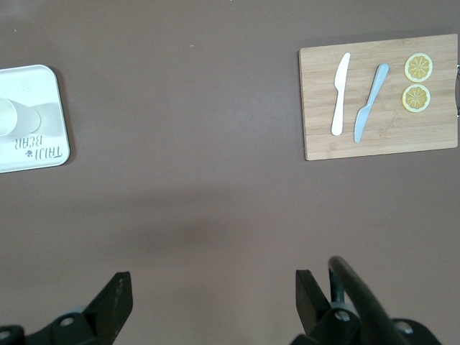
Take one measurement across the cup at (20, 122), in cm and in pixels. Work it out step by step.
True size ≈ 6.2 cm
Edge pixels: (20, 103), (20, 134)
Apparent size = 134 − 103 = 31 px
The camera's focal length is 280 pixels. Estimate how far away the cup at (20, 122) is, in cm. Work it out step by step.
Distance from the camera = focal length × true size / apparent size = 280 × 6.2 / 31 = 56.0 cm
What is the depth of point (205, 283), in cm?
64.6
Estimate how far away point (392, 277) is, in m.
0.638
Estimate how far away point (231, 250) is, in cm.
63.8
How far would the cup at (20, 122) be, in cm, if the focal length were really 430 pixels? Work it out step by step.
Distance from the camera = focal length × true size / apparent size = 430 × 6.2 / 31 = 86.0 cm
